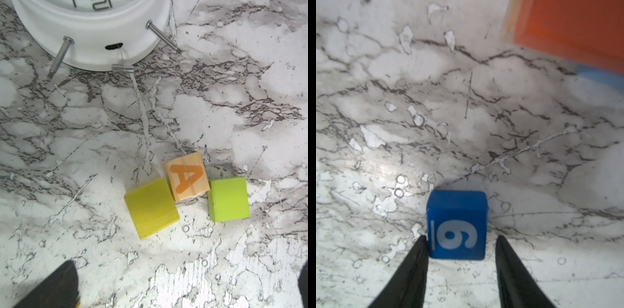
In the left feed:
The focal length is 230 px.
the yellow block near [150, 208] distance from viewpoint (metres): 0.157
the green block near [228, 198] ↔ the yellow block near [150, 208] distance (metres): 0.063
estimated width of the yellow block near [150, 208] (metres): 0.030
